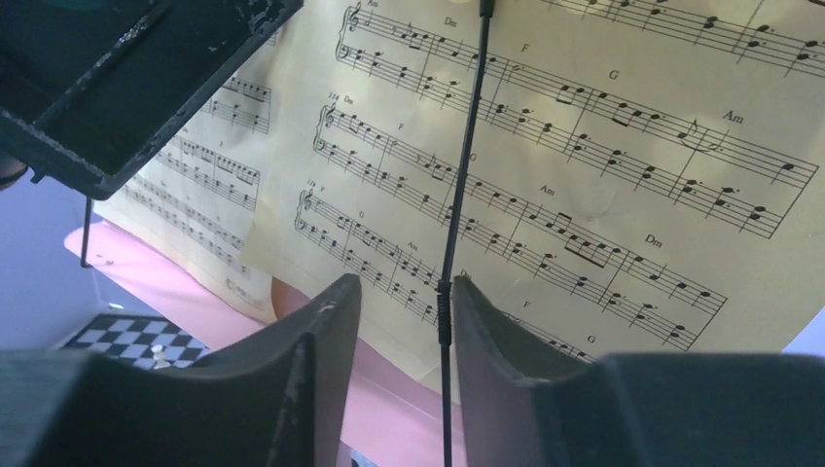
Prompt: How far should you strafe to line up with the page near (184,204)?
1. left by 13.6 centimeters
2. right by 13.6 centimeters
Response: 1. left by 13.6 centimeters

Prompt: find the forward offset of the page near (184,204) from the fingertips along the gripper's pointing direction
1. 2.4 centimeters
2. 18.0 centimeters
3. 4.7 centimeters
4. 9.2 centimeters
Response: 4. 9.2 centimeters

